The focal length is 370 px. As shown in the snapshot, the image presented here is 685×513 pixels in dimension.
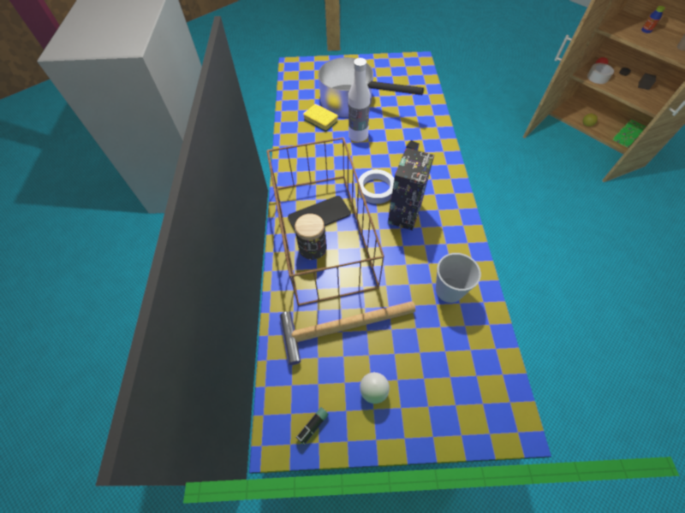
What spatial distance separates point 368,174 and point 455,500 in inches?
43.67

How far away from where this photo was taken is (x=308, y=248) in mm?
859

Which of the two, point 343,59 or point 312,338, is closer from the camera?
point 312,338

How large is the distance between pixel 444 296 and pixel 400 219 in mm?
225

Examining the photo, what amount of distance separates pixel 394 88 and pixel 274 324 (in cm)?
75.4

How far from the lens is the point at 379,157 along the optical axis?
3.566ft

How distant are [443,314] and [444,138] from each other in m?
0.571

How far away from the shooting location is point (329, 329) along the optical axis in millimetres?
792

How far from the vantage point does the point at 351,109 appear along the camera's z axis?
1.036m

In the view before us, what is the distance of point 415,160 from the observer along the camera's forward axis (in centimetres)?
83.4

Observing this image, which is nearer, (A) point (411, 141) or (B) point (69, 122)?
(A) point (411, 141)

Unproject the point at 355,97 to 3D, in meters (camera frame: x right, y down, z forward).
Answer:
(0.036, -0.425, 1.001)

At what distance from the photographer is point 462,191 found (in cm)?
101.7

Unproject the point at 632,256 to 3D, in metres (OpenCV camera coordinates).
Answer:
(1.343, 0.002, 1.733)

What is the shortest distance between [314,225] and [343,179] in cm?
25.5

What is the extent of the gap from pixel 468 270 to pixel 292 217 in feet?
1.483

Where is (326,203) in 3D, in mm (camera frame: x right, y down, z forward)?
(-42, -142, 991)

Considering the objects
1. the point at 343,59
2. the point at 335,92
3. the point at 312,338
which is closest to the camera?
the point at 312,338

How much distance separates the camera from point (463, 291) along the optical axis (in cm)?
77.4

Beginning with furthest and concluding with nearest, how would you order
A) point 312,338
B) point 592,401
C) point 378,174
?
point 592,401 > point 378,174 > point 312,338

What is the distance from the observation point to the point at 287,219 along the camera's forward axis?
975 millimetres

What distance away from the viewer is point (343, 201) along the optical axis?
3.259 ft

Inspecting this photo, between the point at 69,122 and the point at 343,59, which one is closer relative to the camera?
the point at 343,59
